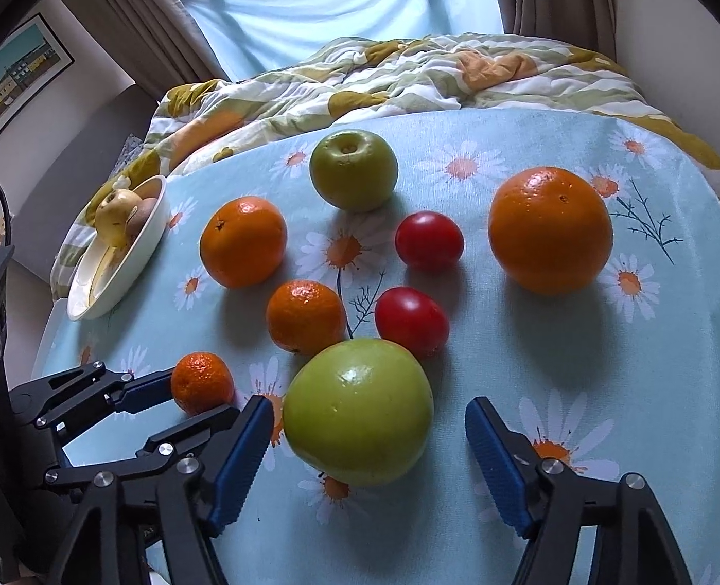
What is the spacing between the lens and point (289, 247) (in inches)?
8.10

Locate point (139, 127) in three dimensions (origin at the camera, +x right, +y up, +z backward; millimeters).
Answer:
(-1109, 866, -1148)

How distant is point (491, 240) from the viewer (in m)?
0.13

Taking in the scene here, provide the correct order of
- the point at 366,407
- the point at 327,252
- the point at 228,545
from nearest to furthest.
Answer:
the point at 366,407, the point at 228,545, the point at 327,252

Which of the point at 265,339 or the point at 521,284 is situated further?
the point at 265,339

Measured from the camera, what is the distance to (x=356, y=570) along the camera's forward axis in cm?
9.6

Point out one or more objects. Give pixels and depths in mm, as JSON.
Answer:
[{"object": "large glossy green apple", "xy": [359, 408], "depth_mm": 87}]

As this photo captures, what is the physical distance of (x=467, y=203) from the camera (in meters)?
0.18

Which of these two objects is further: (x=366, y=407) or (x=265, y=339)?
(x=265, y=339)

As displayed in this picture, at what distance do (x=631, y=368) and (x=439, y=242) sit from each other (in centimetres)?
11.0

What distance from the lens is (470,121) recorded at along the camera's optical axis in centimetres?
22.0

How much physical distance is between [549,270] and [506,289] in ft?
0.11

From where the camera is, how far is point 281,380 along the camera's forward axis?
0.16 meters

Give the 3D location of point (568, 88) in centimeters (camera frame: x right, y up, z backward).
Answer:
(45.9, 47.7, -48.4)

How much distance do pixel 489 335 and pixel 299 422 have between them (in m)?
0.09

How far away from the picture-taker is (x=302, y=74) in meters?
0.82

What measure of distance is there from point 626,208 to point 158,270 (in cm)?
37.8

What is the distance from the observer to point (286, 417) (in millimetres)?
97
